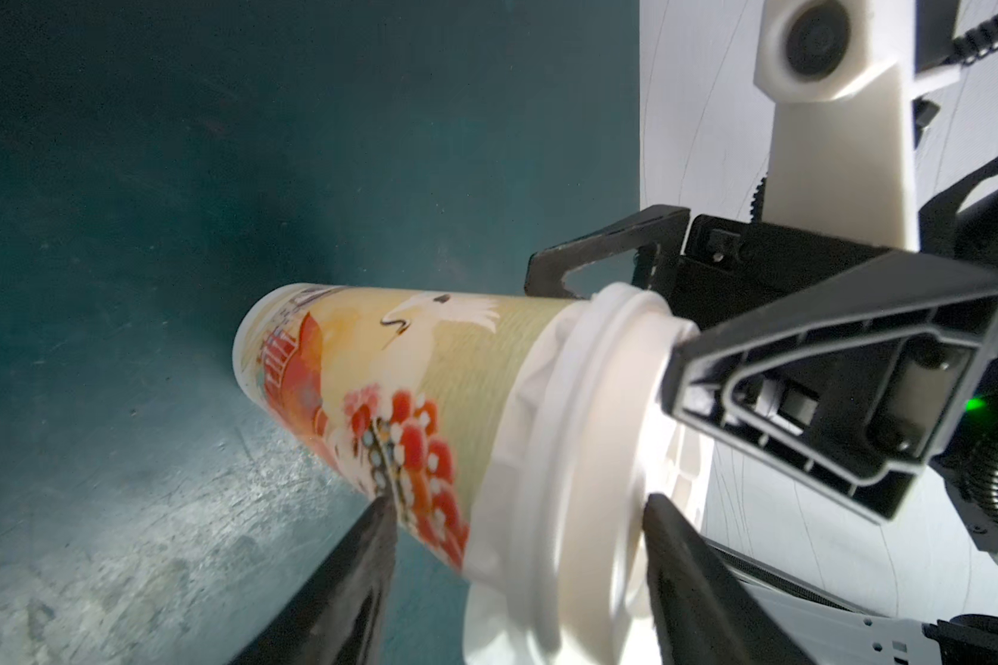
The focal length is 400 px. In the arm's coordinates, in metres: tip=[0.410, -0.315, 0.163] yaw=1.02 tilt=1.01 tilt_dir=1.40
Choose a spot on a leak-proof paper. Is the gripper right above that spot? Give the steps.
Leak-proof paper: at (522, 395)
Where the gripper would land: (253, 395)
Error right in the image ≈ -0.008 m (measured parallel to the ground, though from here the point appears right of the landing spot)
Error up in the image ≈ 0.034 m
Image right, in the arm's axes = (cos(yaw), sin(yaw)) = (cos(1.02), sin(1.02)) = (0.523, 0.852)
Image up, in the arm's axes = (-sin(yaw), cos(yaw)) = (-0.852, 0.523)
Move = error right · image right + error up · image up = -0.008 · (0.523, 0.852) + 0.034 · (-0.852, 0.523) = (-0.033, 0.011) m
Target = tip + move = (0.410, -0.315) + (-0.033, 0.011) = (0.377, -0.304) m
Length of the move = √((-0.033)² + 0.011²) = 0.035 m
Lined up (within 0.02 m)? 0.035 ≥ 0.02, so no
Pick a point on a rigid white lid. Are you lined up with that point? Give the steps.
Rigid white lid: at (597, 420)
Where the gripper would land: (253, 395)
Error right in the image ≈ -0.005 m (measured parallel to the ground, though from here the point appears right of the landing spot)
Error up in the image ≈ 0.031 m (measured parallel to the ground, though from here the point appears below the landing spot)
Image right, in the arm's axes = (cos(yaw), sin(yaw)) = (cos(1.02), sin(1.02)) = (0.523, 0.852)
Image up, in the arm's axes = (-sin(yaw), cos(yaw)) = (-0.852, 0.523)
Move = error right · image right + error up · image up = -0.005 · (0.523, 0.852) + 0.031 · (-0.852, 0.523) = (-0.029, 0.012) m
Target = tip + move = (0.410, -0.315) + (-0.029, 0.012) = (0.381, -0.303) m
Length of the move = √((-0.029)² + 0.012²) = 0.031 m
Lined up (within 0.02 m)? 0.031 ≥ 0.02, so no
